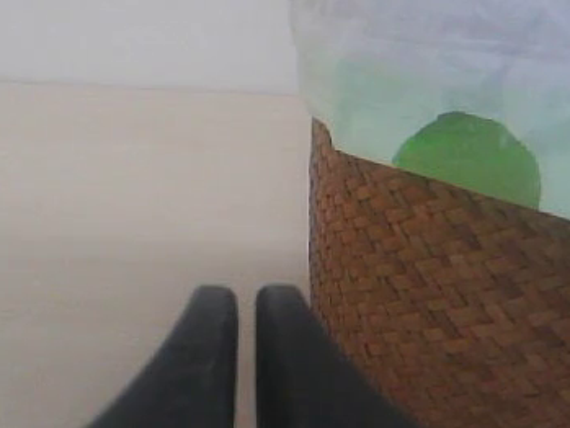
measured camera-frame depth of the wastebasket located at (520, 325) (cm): 27.5
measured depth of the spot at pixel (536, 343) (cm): 27.7
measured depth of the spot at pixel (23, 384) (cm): 37.6
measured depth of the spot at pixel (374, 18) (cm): 22.4
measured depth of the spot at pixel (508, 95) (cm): 21.5
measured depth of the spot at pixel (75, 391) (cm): 37.3
